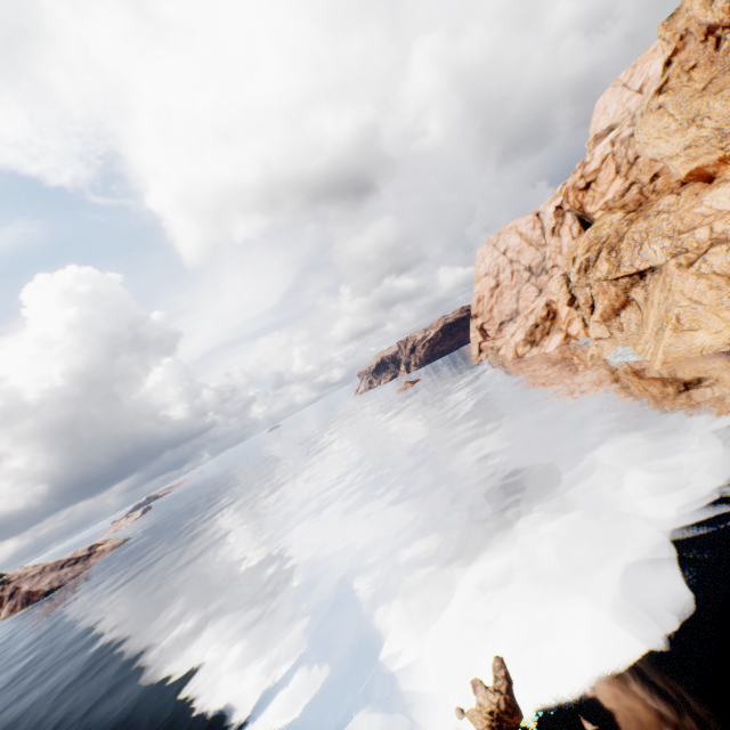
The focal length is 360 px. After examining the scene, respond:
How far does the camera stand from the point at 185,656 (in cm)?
2853

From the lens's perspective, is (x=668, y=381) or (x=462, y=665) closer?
(x=462, y=665)

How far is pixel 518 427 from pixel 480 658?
2560 cm

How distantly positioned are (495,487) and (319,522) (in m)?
21.6

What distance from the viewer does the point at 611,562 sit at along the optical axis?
54.6 ft

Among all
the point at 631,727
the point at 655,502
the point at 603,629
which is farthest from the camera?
the point at 655,502

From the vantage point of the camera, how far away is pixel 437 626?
18.3 metres

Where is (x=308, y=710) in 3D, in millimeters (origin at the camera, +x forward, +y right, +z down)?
(17594, -2722, 16632)

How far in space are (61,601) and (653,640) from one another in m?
107

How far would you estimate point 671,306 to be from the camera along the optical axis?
35094 mm

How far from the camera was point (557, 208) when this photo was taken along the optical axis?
7138 cm

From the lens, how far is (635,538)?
677 inches

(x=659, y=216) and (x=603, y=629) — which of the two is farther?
(x=659, y=216)

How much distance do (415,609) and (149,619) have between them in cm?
3604

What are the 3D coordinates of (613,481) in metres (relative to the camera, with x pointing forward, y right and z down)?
(21.92, 14.90, 7.02)

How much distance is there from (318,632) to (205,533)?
53717mm

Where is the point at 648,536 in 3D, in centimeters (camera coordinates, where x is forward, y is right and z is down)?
(1697, 1318, 798)

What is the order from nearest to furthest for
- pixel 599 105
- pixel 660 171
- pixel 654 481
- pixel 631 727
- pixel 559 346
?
1. pixel 631 727
2. pixel 654 481
3. pixel 660 171
4. pixel 559 346
5. pixel 599 105

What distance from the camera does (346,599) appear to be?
2470cm

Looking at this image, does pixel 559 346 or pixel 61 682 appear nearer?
pixel 61 682

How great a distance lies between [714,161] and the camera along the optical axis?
3466 centimetres

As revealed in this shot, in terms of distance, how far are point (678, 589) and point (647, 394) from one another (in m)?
20.6

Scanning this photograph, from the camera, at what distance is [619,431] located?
88.0 feet
